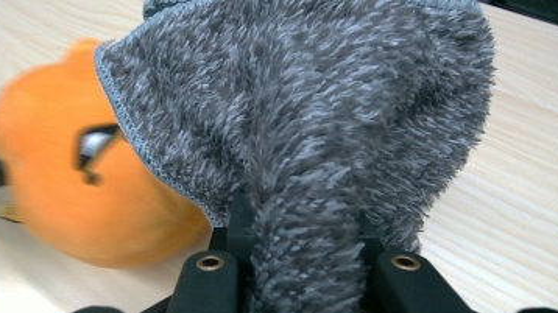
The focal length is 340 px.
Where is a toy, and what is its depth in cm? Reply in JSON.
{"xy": [72, 187], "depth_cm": 16.3}
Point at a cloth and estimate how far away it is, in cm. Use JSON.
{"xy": [320, 131], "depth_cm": 7.4}
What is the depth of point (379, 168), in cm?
9.6
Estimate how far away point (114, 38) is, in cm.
35.4
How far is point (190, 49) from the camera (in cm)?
9.3
